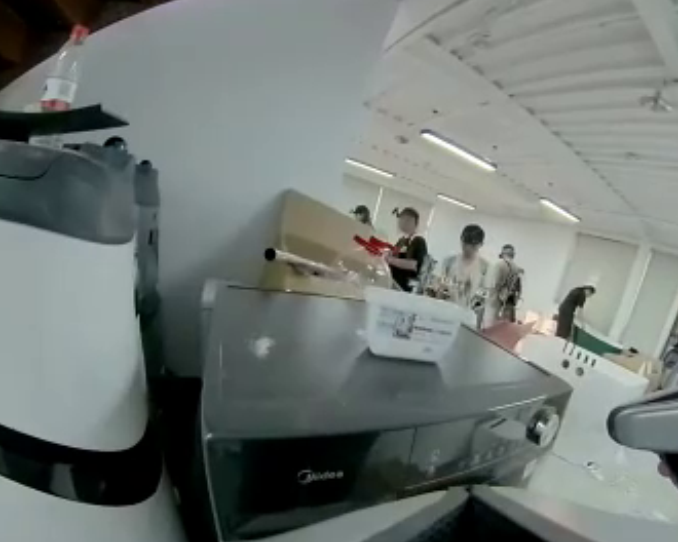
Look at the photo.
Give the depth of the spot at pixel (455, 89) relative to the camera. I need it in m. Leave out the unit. 2.841
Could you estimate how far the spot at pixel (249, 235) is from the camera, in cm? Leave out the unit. 163.0
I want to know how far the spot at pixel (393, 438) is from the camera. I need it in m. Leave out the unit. 0.293
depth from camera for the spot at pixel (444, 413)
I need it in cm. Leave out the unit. 32.4
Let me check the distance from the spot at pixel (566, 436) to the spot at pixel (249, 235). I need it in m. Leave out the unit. 2.948
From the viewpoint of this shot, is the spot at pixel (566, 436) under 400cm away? yes
